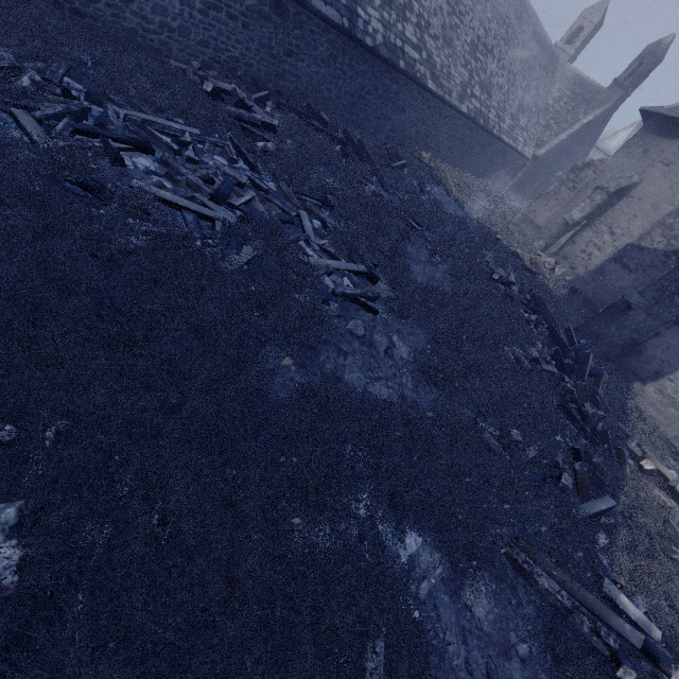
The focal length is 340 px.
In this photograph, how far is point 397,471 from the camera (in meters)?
4.28

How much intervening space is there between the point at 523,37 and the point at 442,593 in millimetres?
31055

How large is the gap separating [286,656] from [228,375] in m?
2.49

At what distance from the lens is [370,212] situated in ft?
30.7

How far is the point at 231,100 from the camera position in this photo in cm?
911

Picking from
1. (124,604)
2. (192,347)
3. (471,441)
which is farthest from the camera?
(471,441)

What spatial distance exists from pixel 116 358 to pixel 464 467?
15.0 feet

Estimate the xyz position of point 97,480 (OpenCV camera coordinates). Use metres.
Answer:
(-1.91, 1.10, 2.67)

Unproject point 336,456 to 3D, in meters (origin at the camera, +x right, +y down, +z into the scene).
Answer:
(-0.03, 1.32, 3.83)

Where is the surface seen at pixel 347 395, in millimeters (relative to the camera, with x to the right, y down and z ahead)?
(108, 756, 4609)

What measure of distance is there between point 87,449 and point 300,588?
85.1 inches

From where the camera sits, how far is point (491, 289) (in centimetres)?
966

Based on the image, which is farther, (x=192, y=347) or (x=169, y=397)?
(x=192, y=347)

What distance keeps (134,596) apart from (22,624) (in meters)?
0.58

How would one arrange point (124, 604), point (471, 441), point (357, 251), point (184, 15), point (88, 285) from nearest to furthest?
point (124, 604) < point (88, 285) < point (471, 441) < point (357, 251) < point (184, 15)

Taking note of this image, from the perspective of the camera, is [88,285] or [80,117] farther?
[80,117]

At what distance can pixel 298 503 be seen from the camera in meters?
3.41

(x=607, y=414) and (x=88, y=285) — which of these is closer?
(x=88, y=285)

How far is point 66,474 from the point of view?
252cm

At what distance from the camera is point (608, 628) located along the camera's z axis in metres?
4.31

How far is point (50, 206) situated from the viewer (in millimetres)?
4078

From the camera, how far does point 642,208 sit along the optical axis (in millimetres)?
15234

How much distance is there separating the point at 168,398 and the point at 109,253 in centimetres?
220
